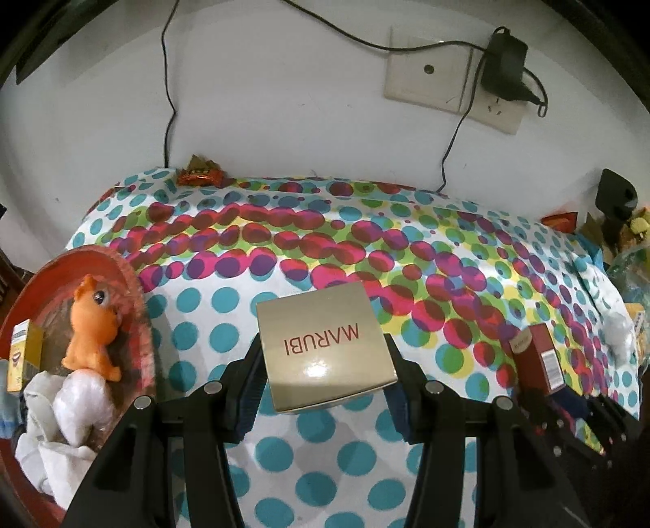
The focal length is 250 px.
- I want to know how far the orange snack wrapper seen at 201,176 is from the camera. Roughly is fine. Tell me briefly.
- 11 inches, roughly.
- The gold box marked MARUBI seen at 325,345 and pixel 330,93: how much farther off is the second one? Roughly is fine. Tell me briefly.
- Around 5 inches, I think.
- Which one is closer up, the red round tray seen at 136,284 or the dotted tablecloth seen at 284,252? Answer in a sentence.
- The red round tray is nearer.
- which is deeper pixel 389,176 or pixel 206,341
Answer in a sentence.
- I'd go with pixel 389,176.
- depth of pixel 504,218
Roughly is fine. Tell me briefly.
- Maybe 11 inches.
